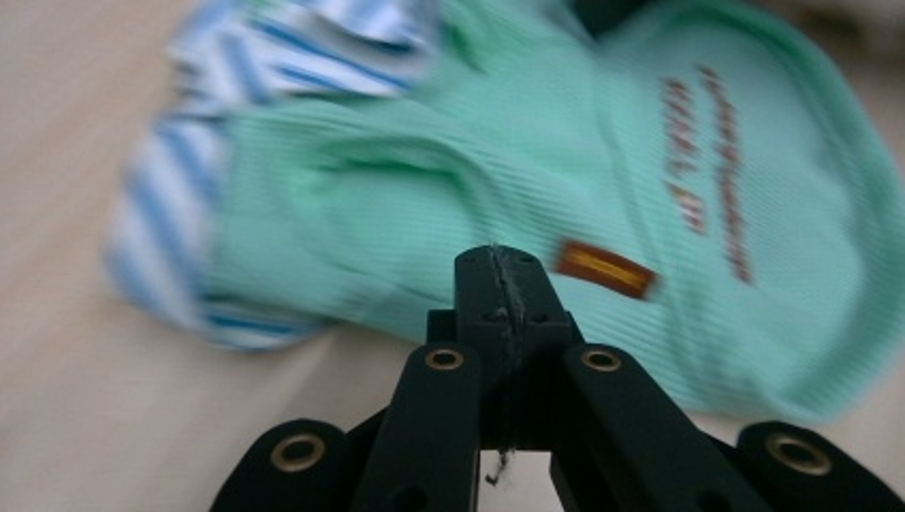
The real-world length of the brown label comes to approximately 0.028 m.
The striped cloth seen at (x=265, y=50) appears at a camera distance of 0.151 m.
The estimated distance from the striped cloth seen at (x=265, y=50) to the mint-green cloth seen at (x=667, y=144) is 0.144 m.
